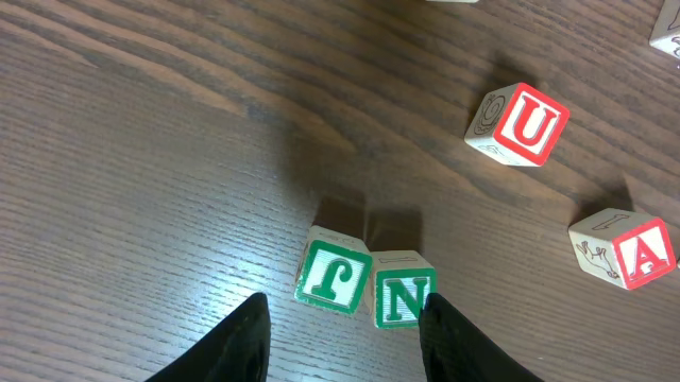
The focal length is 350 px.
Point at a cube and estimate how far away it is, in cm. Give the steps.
Pixel: (336, 261)
Opposite edges: (323, 306), (344, 234)
Size in pixels = √((344 - 323)² + (306 - 234)²) = 75 px
True size ≈ 3.5 cm
Distance from the camera = focal length × true size / size in pixels = 350 × 3.5 / 75 = 16.3 cm
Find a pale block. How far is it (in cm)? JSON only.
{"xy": [662, 36], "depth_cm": 18.8}
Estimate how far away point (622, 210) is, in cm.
19.0
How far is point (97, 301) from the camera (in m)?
0.177
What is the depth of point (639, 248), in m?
0.173
